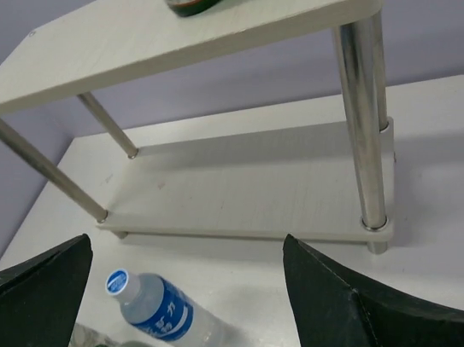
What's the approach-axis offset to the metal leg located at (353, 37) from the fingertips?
14.7 centimeters
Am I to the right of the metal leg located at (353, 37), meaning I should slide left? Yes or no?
no
